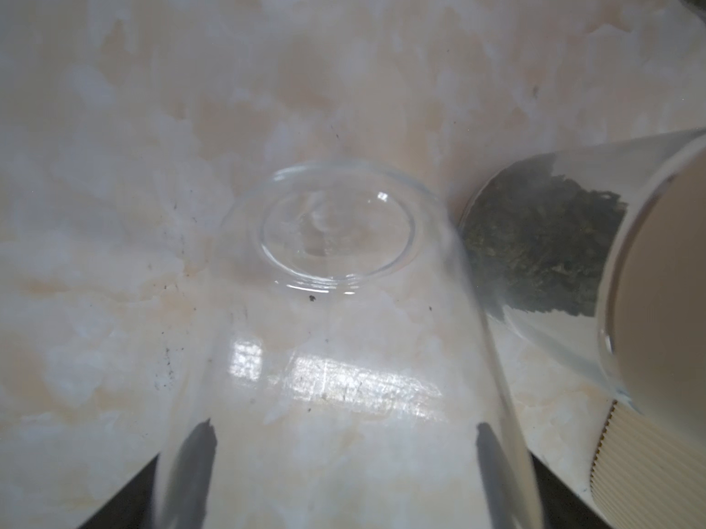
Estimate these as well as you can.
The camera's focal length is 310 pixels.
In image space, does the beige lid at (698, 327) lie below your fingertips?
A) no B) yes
A
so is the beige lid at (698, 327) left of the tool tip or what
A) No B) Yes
A
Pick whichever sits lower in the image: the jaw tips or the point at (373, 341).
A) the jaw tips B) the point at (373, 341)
A
